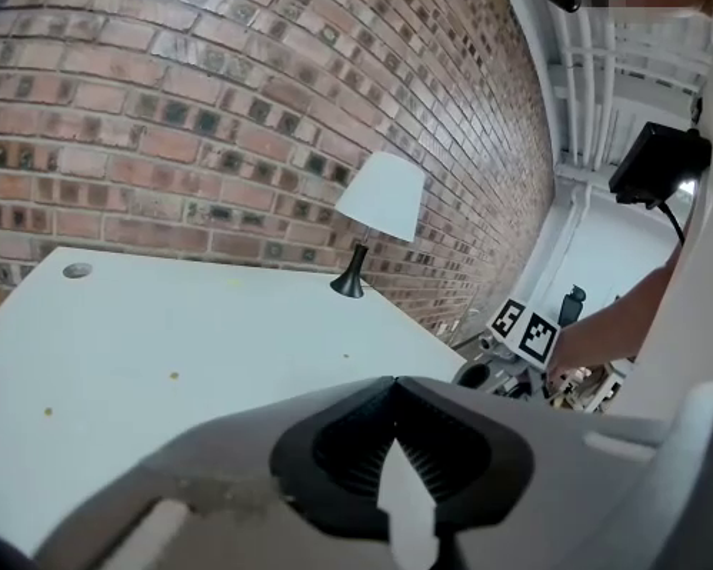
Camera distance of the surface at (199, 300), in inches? Close to 13in.
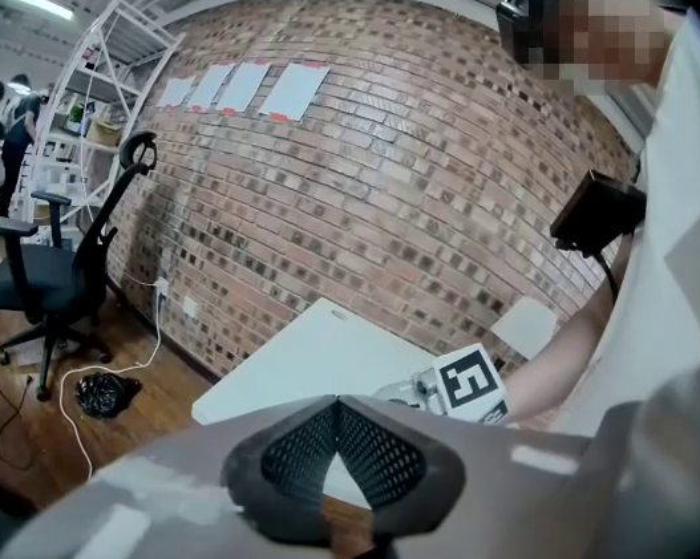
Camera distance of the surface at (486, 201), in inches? Close to 26in.
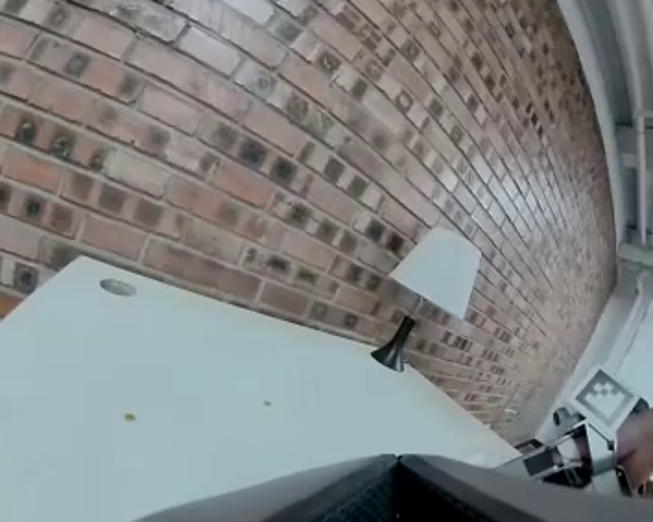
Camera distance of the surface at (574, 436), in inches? Close to 7in.
